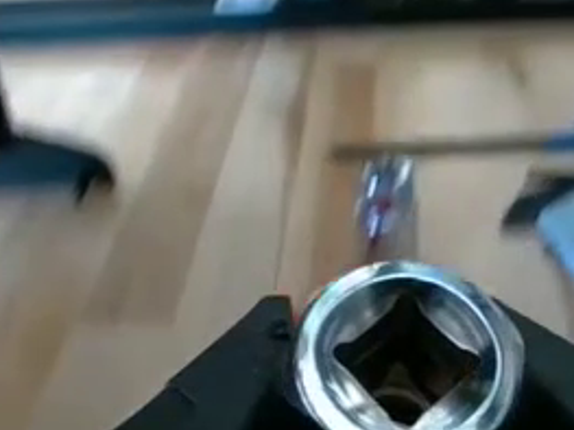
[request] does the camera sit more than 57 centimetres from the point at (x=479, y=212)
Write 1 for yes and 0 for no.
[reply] 0
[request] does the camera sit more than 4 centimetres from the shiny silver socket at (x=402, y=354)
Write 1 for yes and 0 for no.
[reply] 1
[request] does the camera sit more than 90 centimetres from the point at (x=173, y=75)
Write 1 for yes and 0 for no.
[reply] 0
